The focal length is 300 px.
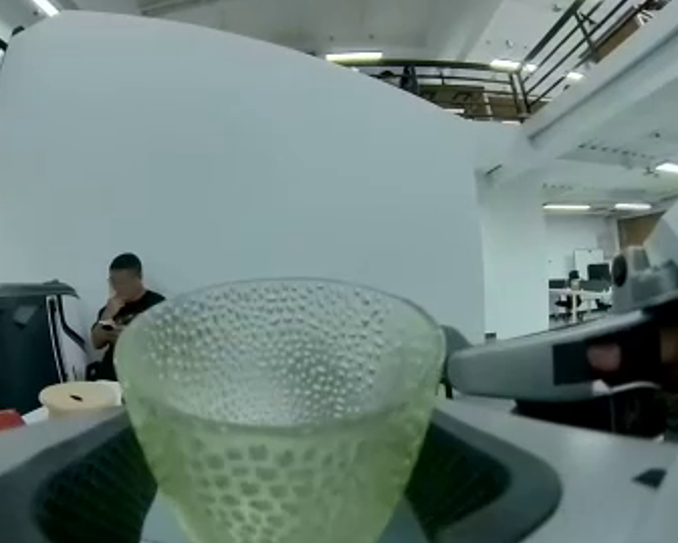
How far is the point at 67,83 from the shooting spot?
5.050 ft

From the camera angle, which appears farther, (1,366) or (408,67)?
(408,67)

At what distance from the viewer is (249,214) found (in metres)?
1.666

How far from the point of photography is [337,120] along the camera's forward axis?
5.622 ft

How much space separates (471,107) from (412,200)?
9.011 ft

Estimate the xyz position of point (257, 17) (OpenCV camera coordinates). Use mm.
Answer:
(-1286, -4662, 4392)

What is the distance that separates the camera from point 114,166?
158.3 centimetres

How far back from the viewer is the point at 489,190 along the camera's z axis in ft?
14.608

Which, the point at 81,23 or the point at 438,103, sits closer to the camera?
the point at 81,23

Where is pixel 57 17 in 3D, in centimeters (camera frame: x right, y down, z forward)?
(-247.7, -240.0, 151.3)

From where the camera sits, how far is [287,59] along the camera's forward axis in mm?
1686

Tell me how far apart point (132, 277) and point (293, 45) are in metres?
5.982

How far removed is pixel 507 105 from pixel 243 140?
3.612m

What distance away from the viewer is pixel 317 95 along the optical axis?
67.07 inches

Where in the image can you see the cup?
[279, 428]

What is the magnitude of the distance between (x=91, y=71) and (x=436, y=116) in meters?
2.531

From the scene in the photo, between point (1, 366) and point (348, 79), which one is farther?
point (348, 79)

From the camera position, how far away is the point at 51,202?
5.032 feet
